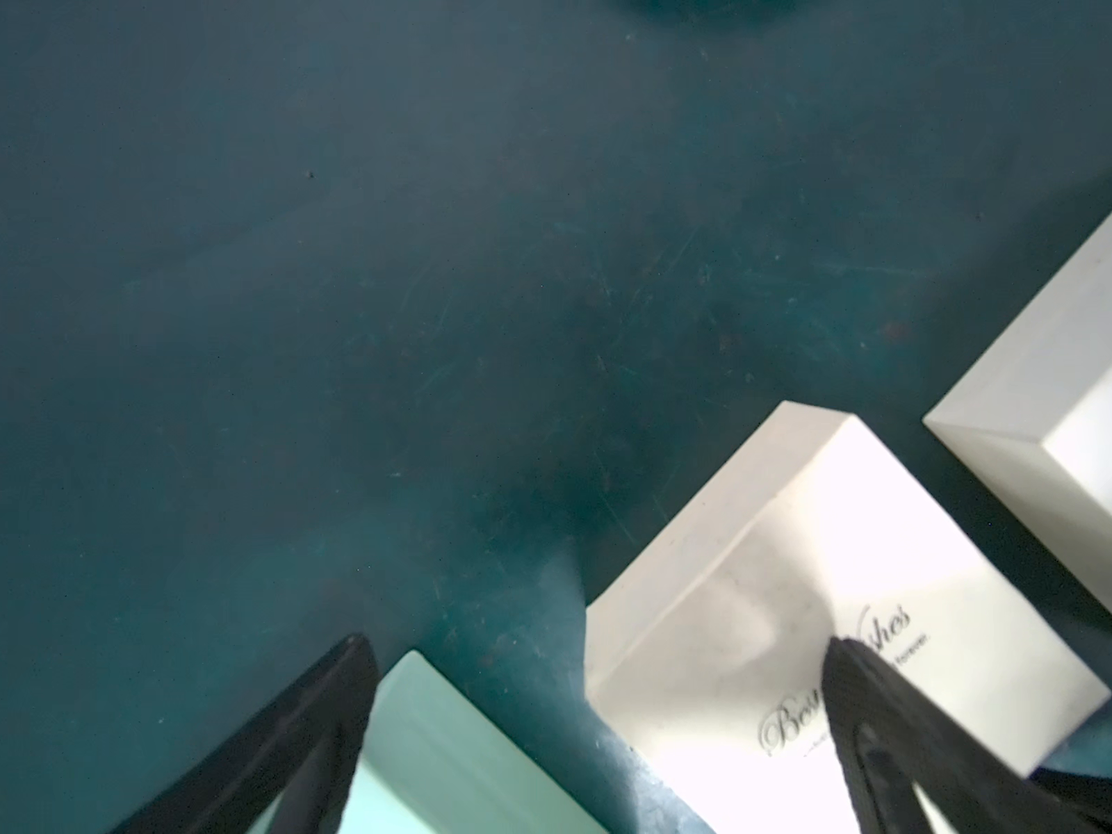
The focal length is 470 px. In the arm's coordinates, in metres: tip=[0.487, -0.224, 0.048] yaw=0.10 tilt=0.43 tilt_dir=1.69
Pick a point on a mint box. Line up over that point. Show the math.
Mint box: pixel (440, 752)
Going straight down, the gripper lands at: (604, 660)
Gap right in the picture ≈ -0.039 m
Gap up in the picture ≈ -0.026 m
Picture right, in the arm's axes = (cos(yaw), sin(yaw)) = (cos(0.10), sin(0.10)) = (0.995, 0.100)
Picture up, in the arm's axes = (-sin(yaw), cos(yaw)) = (-0.100, 0.995)
Move = gap right × picture right + gap up × picture up = -0.039 × (0.995, 0.100) + (-0.026) × (-0.100, 0.995) = (-0.036, -0.030) m
Goal = tip + move = (0.487, -0.224) + (-0.036, -0.030) = (0.451, -0.254) m
Distance to move = √((-0.036)² + (-0.030)²) = 0.047 m
Lined up already (within 0.02 m)? 0.047 ≥ 0.02, so no
